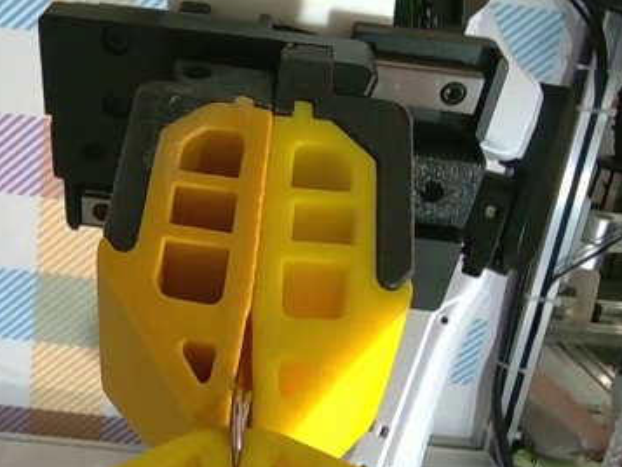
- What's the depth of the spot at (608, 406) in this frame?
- 103.9 cm
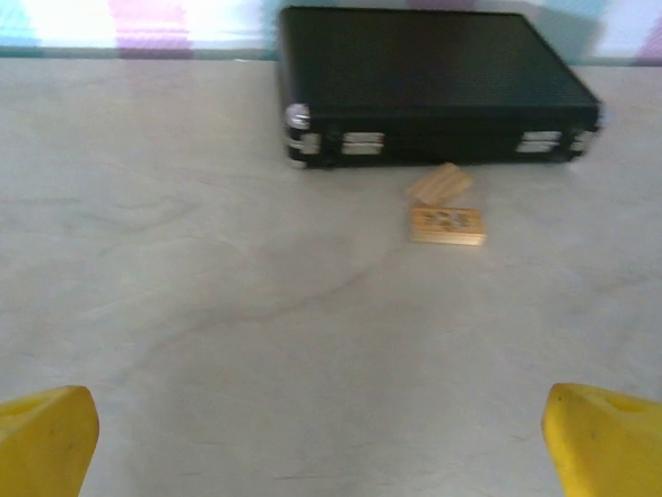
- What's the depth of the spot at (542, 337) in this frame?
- 33.0 cm
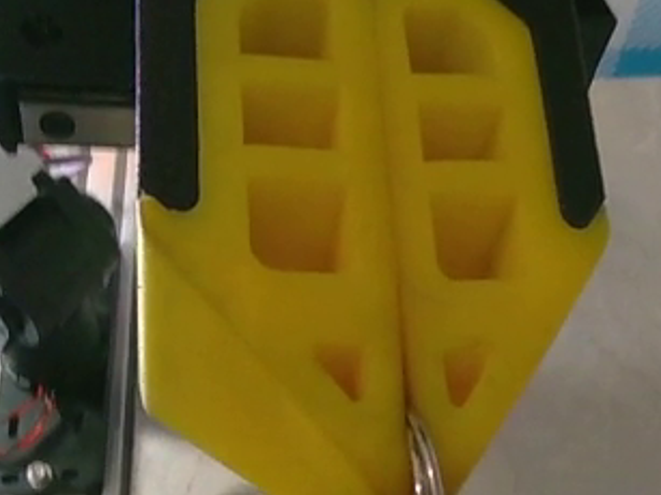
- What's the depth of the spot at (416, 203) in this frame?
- 8.8 cm
